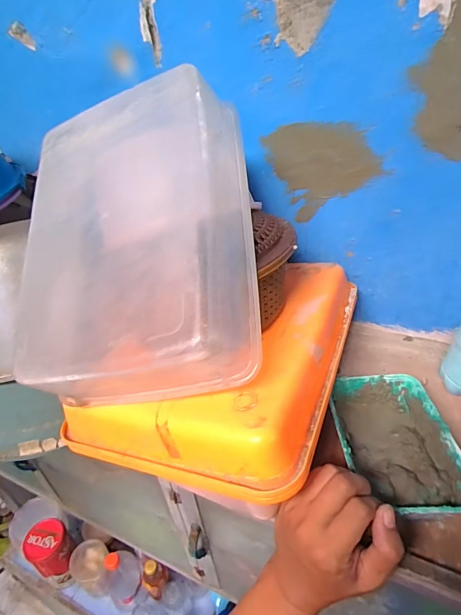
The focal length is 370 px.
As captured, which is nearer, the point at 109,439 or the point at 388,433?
the point at 109,439

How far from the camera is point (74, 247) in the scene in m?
0.332

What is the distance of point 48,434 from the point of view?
44.1cm

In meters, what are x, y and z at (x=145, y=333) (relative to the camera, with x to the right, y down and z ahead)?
(-0.061, 0.019, 0.266)

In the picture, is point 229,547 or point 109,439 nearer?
point 109,439

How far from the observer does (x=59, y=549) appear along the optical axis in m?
0.924

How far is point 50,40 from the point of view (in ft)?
1.731

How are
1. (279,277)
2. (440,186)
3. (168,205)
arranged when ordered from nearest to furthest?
(168,205) → (279,277) → (440,186)

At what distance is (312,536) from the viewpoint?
0.302 m

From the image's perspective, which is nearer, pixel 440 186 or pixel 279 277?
pixel 279 277

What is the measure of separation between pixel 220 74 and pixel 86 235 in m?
0.276

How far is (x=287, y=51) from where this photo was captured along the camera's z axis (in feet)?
1.360

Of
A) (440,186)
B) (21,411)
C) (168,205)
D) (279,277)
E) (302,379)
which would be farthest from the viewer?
(21,411)

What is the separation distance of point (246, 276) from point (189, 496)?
0.294 metres

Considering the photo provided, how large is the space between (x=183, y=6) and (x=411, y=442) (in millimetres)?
559

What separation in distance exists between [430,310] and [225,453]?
375 millimetres

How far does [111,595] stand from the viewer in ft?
3.108

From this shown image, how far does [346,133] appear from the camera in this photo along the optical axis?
1.438ft

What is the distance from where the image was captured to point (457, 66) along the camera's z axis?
0.362m

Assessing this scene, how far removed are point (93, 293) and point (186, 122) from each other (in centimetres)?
16.5

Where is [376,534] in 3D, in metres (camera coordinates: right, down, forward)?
(0.117, 0.183, 0.300)

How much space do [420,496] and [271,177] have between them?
1.329 ft

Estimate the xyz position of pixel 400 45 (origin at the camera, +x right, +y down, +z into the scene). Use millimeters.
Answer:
(169, -260, 371)
